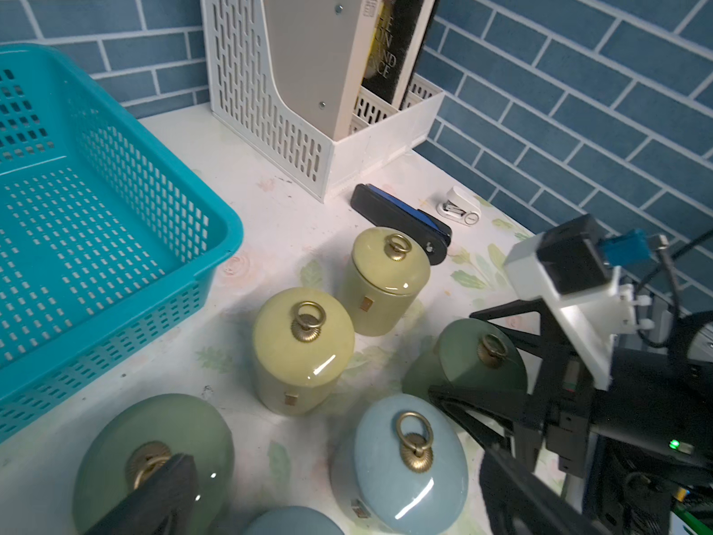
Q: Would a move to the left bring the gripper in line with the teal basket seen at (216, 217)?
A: Yes.
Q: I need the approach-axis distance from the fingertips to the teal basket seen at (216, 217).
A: The teal basket seen at (216, 217): 191mm.
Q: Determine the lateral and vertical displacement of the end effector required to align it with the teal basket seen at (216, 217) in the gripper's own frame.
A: Shift 104mm to the left and 21mm up.
